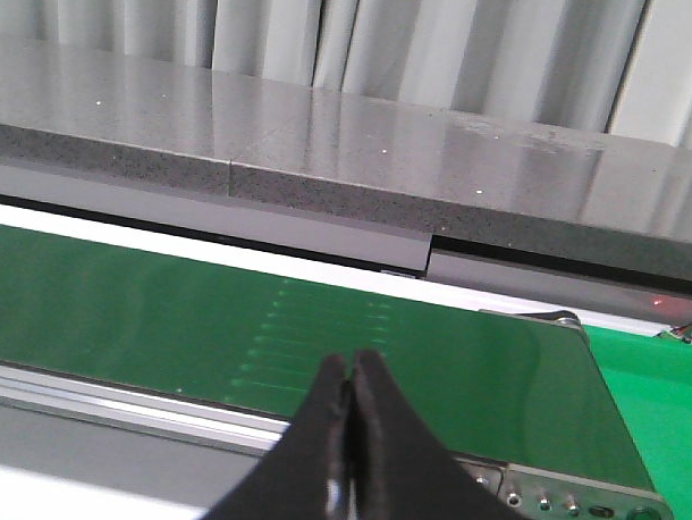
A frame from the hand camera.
Depth of point x=320, y=437 from the viewer (cm)? A rough figure will do. Answer: 8
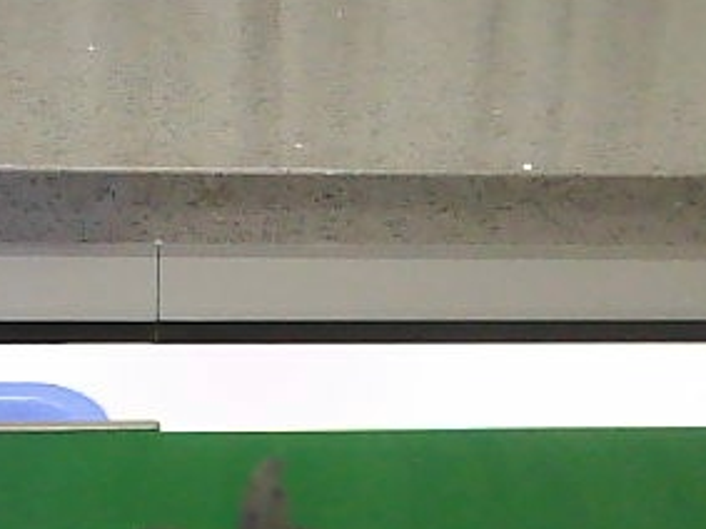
Depth of point x=370, y=255 from the viewer (cm)? A rough figure will do. Answer: 61
